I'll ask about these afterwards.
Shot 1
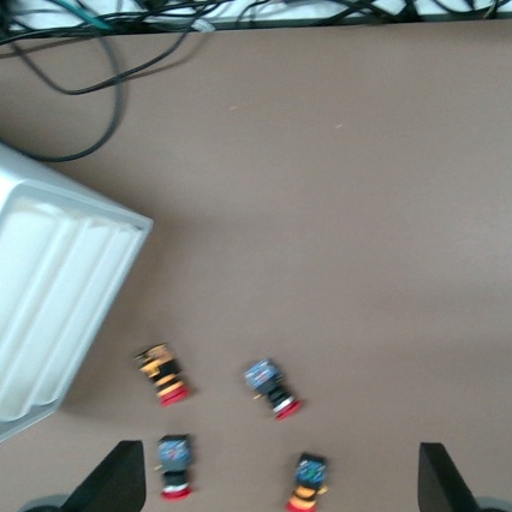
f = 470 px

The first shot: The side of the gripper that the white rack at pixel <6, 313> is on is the left.
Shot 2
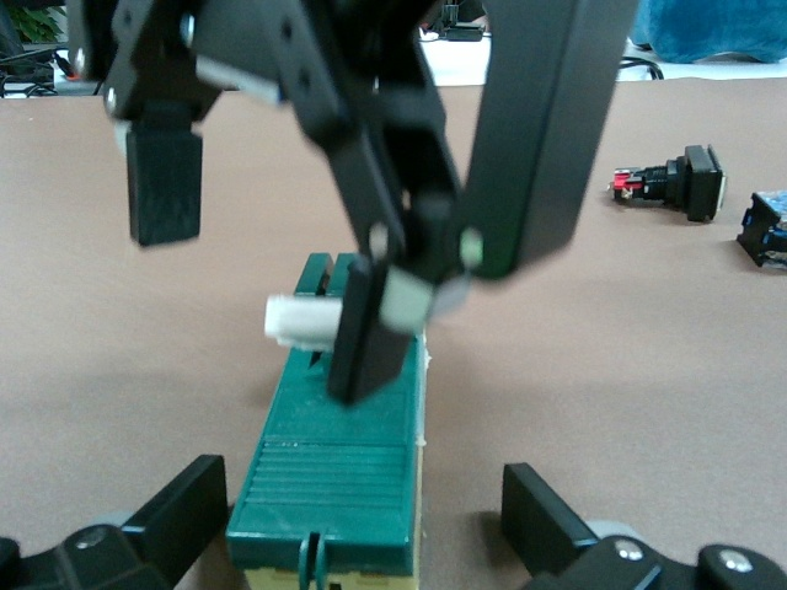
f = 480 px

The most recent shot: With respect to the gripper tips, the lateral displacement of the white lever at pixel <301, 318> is 1.7 cm to the left.
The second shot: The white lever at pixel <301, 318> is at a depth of 13.6 cm.
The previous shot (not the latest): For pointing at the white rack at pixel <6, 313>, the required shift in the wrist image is up.
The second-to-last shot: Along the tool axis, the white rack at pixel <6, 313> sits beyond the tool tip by 23.7 cm.
